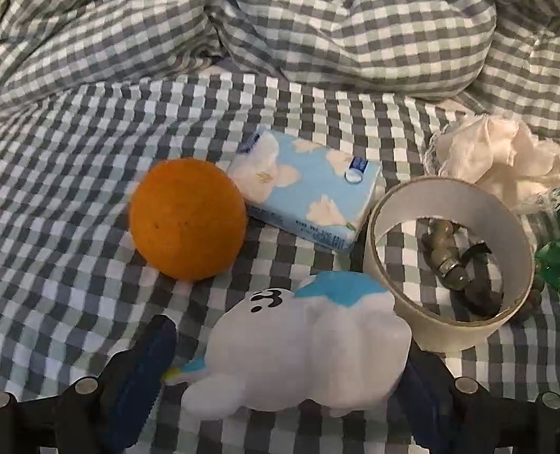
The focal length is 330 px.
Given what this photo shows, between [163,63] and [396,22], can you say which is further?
[163,63]

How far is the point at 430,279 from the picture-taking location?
0.155 metres

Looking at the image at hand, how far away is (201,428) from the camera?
0.106 m

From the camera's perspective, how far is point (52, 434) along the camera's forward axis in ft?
0.181

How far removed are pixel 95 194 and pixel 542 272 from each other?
0.287 meters

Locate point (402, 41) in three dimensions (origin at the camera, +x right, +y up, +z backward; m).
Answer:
(0.099, 0.150, -0.221)

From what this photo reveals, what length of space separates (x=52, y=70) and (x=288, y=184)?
25.0 cm

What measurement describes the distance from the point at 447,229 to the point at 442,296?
0.136ft

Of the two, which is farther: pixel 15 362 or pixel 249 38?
pixel 249 38

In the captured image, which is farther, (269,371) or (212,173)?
(212,173)

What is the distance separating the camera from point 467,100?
267mm

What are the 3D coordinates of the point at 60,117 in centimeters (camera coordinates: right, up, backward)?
(-18.5, 9.5, -22.2)

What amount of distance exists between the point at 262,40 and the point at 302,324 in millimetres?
234

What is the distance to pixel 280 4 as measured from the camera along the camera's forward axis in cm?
21.7

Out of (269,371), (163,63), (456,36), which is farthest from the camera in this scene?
(163,63)

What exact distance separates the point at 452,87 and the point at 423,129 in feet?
0.225

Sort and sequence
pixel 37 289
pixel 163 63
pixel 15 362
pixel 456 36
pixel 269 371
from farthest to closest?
pixel 163 63 → pixel 456 36 → pixel 37 289 → pixel 15 362 → pixel 269 371

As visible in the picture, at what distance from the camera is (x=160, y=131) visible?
0.218 m

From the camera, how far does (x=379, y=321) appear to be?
86mm

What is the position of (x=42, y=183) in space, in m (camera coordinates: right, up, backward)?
(-0.170, 0.032, -0.189)

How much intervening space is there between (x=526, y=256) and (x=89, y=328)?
0.680ft

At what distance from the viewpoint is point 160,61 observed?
0.245 m

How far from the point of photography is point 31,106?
230 millimetres
